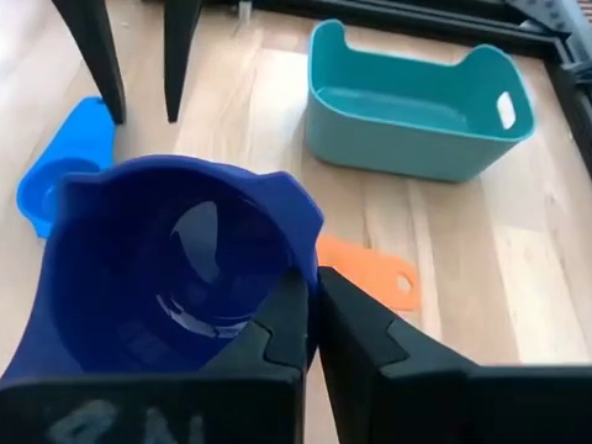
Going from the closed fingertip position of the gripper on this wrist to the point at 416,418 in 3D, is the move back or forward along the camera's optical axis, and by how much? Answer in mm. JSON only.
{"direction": "back", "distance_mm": 60}

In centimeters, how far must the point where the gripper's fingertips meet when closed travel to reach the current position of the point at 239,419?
7.6

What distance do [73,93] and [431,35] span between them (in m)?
0.337

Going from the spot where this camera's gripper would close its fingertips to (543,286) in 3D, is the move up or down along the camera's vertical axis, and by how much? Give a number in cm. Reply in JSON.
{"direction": "down", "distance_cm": 2.5}

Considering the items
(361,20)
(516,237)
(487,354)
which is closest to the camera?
(487,354)

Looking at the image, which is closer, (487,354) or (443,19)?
(487,354)

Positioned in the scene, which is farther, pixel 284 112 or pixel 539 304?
pixel 284 112

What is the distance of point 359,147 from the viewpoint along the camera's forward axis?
11.01 inches

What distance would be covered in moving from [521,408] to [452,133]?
0.815 ft

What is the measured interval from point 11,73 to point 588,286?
453 mm

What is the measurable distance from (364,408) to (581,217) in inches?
12.79

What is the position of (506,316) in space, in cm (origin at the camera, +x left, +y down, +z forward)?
(-13.3, 6.0, 25.9)

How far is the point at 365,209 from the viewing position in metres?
0.287

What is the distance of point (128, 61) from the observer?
327 mm

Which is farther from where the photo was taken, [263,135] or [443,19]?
[443,19]

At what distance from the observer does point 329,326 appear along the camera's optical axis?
3.38 inches

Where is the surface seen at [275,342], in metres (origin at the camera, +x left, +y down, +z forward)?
(0.003, 0.020, 0.065)

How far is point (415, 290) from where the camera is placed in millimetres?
258

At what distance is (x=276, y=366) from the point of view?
0.058 m

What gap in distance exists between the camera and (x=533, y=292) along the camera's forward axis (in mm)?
271

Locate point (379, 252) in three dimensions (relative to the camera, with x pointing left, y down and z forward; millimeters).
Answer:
(-55, 20, 269)

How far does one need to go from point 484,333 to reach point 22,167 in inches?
12.48

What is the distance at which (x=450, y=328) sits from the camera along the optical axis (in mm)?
248

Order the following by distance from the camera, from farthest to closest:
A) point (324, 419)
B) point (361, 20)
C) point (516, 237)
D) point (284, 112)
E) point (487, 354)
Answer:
point (361, 20)
point (284, 112)
point (516, 237)
point (487, 354)
point (324, 419)

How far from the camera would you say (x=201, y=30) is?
14.26 inches

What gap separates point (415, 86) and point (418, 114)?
2.3 cm

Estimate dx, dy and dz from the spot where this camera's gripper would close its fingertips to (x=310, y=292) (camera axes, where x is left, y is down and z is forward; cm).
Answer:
(0.2, -0.2, -1.8)
